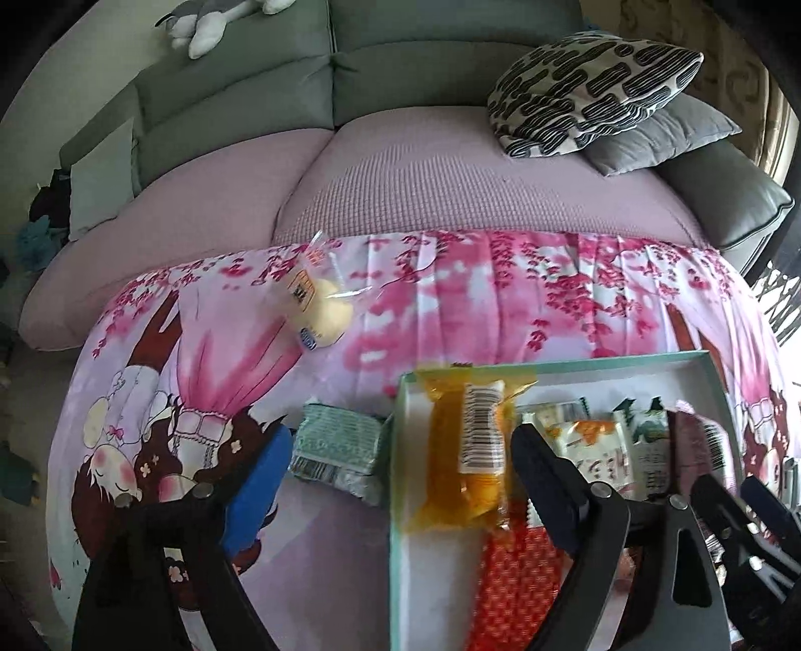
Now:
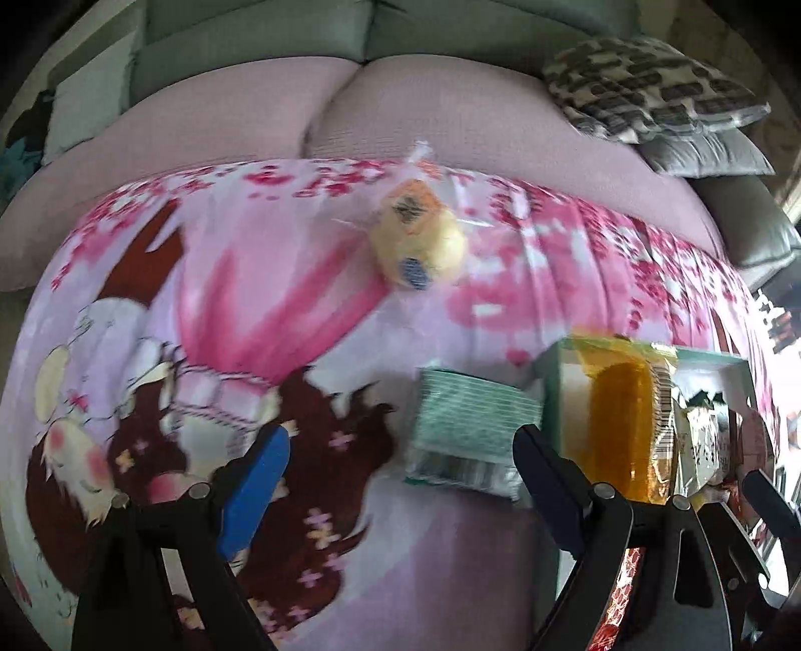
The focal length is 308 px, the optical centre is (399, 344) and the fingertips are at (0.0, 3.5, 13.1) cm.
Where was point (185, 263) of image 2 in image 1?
[182, 339]
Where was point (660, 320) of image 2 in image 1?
[574, 334]
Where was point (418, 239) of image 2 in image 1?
[306, 315]
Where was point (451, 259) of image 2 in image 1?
[328, 326]
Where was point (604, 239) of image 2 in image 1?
[513, 266]
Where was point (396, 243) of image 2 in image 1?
[297, 318]
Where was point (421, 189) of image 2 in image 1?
[304, 277]
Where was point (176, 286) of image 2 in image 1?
[177, 356]
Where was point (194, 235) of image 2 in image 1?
[187, 319]
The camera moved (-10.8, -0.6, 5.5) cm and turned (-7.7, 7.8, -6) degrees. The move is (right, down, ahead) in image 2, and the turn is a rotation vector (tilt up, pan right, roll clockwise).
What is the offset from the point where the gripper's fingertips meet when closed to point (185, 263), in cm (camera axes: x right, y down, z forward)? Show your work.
Match in image 1: (182, 339)
Lens distortion: too large to triangulate
Estimated depth ≈ 17.4 cm
Right of the camera ≈ -15.1 cm
Down from the camera ≈ -5.8 cm
Offset = (right, down, depth) - fingertips = (-15.1, -5.8, 17.4) - (0.0, 3.5, 13.1) = (-15.1, -9.3, 4.3) cm
Is that point where the fingertips would close? no
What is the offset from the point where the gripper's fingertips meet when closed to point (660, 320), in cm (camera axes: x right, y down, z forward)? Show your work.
Match in image 1: (574, 334)
Lens distortion: too large to triangulate
Estimated depth ≈ 19.6 cm
Right of the camera ≈ 22.7 cm
Down from the camera ≈ -2.1 cm
Offset = (right, down, depth) - fingertips = (22.7, -2.1, 19.6) - (0.0, 3.5, 13.1) = (22.7, -5.6, 6.5) cm
Is that point where the fingertips would close? no
